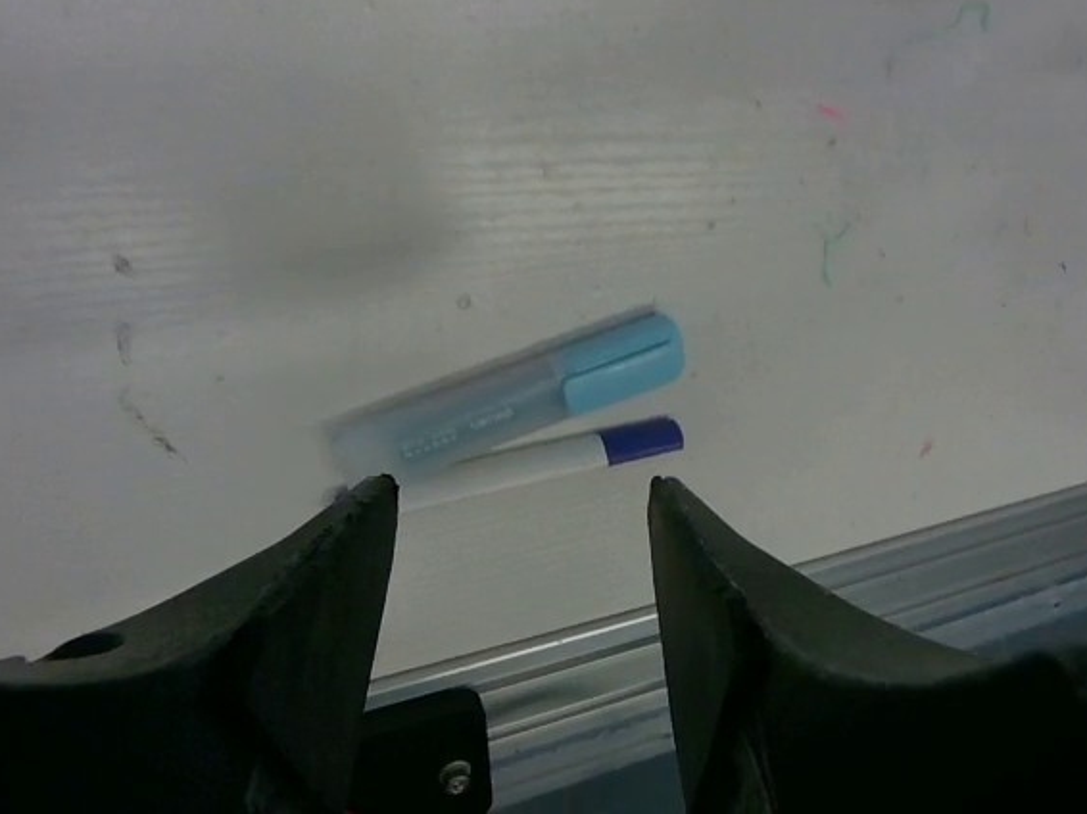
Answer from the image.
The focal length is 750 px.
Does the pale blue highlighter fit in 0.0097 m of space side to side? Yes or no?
no
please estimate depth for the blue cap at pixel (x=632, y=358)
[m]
0.241
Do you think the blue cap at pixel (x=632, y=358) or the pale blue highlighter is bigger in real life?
pale blue highlighter
